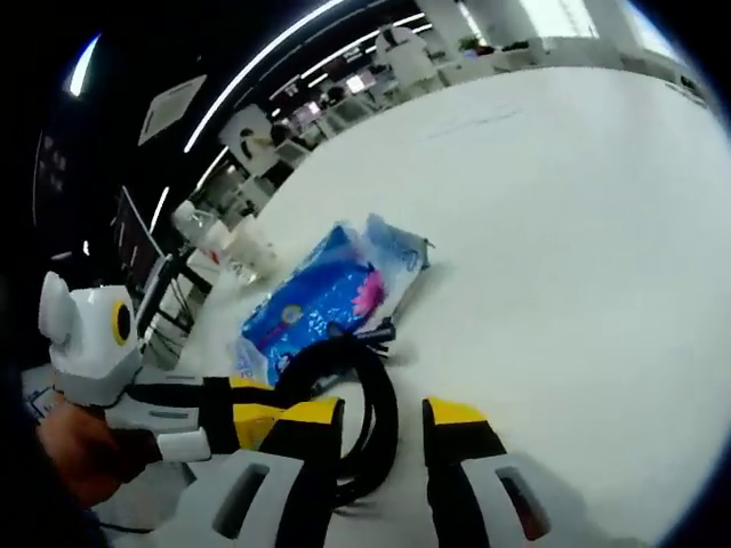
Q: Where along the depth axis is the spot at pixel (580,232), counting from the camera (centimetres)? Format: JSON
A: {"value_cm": 12.3}
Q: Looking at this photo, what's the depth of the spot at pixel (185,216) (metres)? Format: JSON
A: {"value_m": 0.275}
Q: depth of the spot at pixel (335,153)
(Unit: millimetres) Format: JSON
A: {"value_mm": 657}
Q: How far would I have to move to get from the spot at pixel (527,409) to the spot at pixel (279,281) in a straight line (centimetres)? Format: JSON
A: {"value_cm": 30.3}
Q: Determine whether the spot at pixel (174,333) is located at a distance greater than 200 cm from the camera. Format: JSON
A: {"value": false}
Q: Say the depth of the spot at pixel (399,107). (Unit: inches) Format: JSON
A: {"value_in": 29.6}
